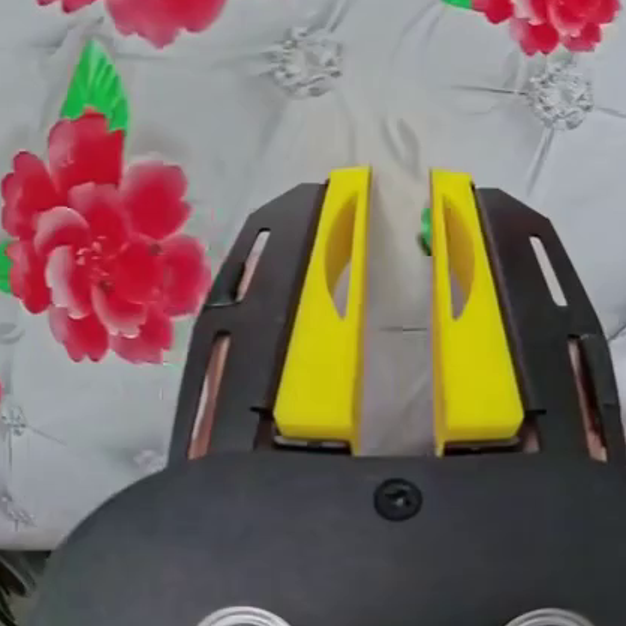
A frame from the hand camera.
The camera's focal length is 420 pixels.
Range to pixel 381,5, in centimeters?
I'd say 17.4 cm.
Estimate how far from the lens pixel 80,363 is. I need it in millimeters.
280 mm, roughly.
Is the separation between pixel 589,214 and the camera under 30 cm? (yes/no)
Yes.
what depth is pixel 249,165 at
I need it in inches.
8.5 in or so.
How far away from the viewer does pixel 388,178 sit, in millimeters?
Roughly 209 mm.
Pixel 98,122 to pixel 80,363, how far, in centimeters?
~15.8 cm
